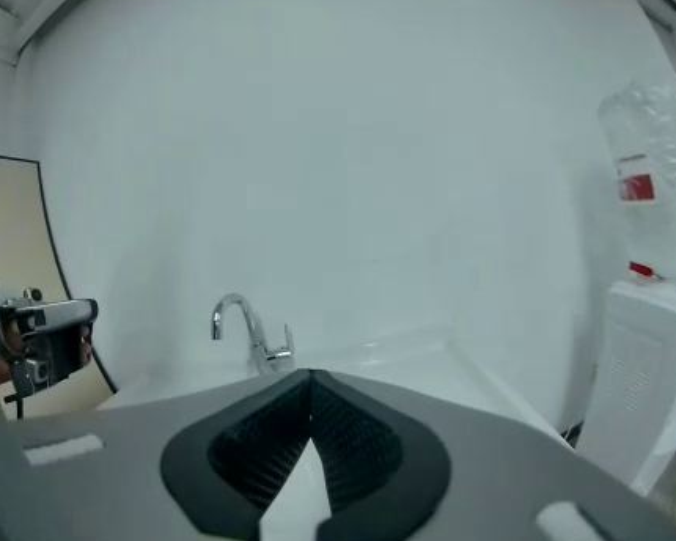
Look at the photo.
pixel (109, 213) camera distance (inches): 23.1
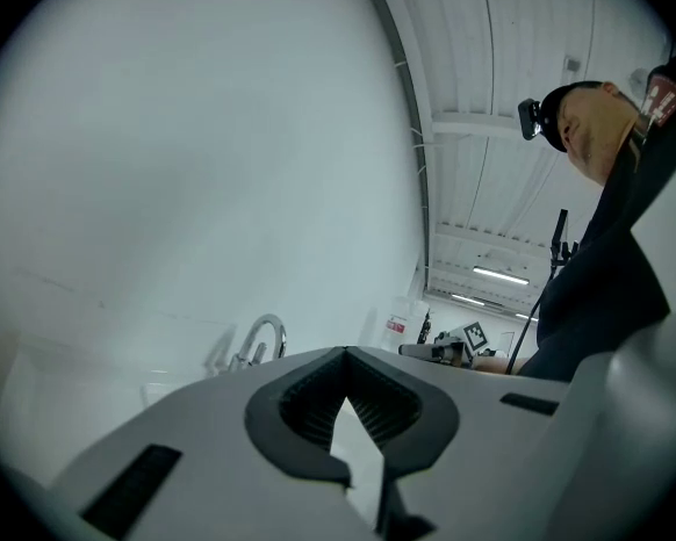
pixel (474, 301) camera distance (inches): 199.9
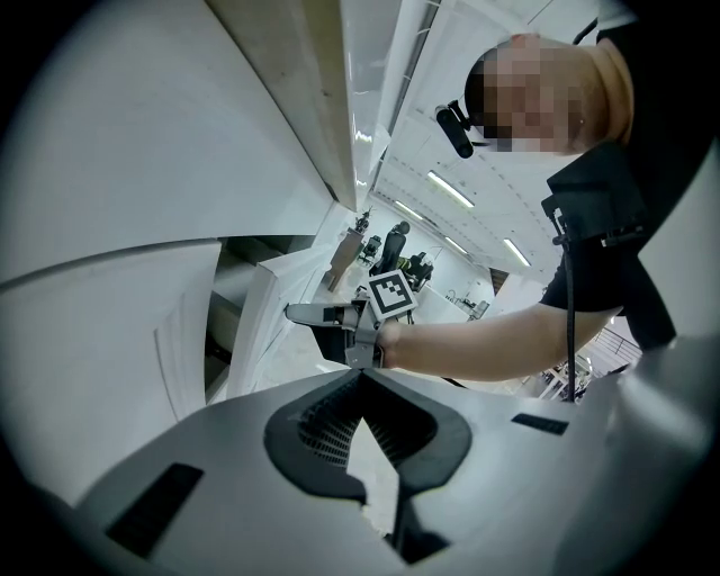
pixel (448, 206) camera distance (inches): 175.8
